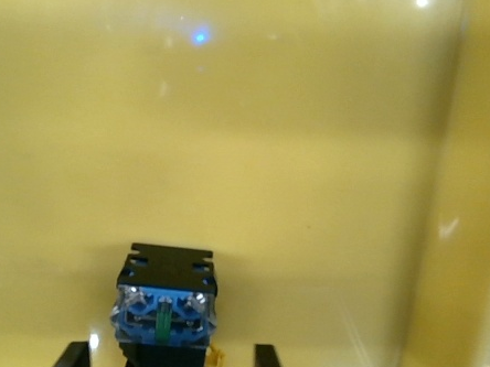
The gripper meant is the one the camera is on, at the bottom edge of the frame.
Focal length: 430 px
The hand-frame displacement from the fingertips to the yellow-capped button at pixel [164, 319] is 2mm to the left, 24mm up and 14mm back.
